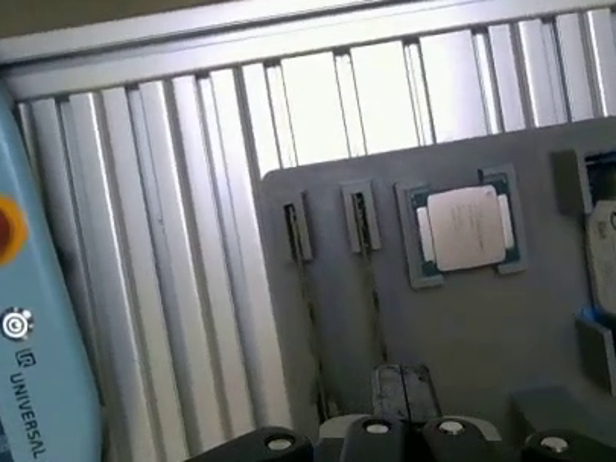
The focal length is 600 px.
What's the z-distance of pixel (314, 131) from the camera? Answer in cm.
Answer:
33.9
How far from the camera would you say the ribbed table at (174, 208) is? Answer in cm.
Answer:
34.9
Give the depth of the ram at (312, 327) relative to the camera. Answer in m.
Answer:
0.336
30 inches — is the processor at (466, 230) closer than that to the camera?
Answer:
Yes.
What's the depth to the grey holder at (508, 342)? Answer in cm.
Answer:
32.9
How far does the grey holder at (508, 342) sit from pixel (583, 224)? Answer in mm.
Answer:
78
